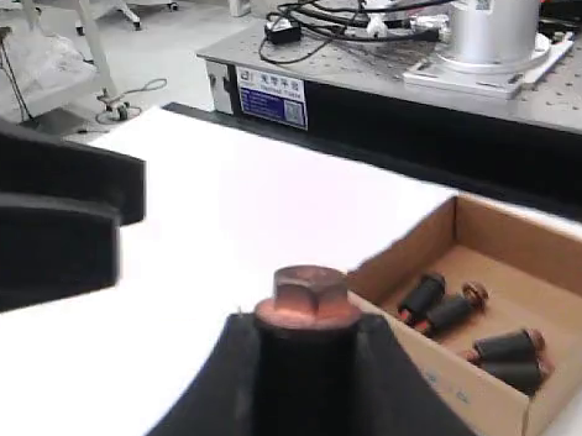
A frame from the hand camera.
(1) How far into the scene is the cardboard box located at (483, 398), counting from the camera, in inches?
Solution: 13.5 in
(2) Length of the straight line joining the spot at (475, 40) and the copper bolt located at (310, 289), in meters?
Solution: 0.593 m
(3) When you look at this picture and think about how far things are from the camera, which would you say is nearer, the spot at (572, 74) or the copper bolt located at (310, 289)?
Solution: the copper bolt located at (310, 289)
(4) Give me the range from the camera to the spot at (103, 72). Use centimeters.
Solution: 262.5 cm
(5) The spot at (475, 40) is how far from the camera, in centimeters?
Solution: 63.1 cm
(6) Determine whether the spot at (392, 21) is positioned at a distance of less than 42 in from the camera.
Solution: yes
